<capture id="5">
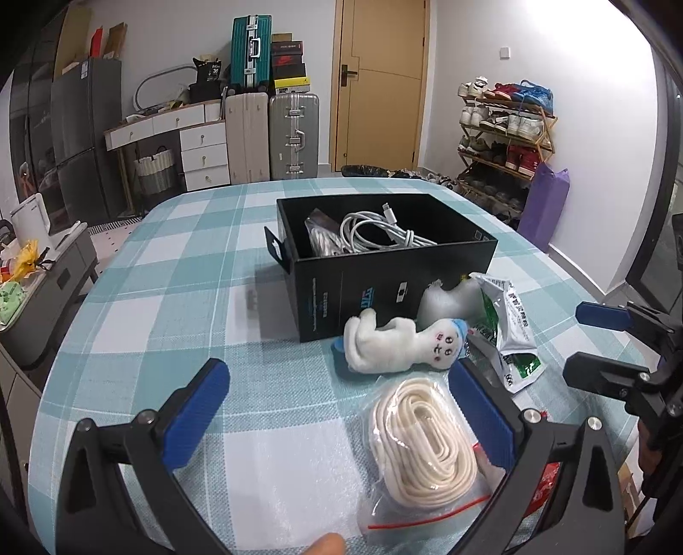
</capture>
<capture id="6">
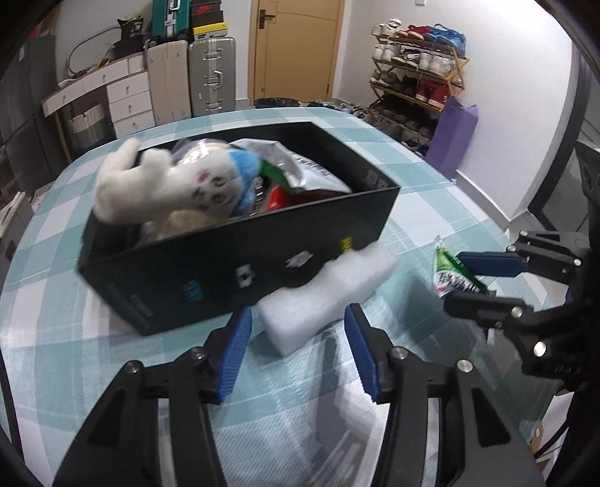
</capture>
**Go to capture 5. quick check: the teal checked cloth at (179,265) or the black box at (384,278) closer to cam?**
The black box is in front.

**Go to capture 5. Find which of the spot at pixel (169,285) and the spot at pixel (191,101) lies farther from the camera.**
That would be the spot at pixel (191,101).

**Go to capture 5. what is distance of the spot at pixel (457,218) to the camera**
I'd estimate 24.6 centimetres.

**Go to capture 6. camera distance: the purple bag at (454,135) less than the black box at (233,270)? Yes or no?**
no

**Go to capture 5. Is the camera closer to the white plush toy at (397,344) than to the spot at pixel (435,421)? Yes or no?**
no

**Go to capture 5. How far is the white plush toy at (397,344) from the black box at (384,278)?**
About 4.7 centimetres, straight-line.

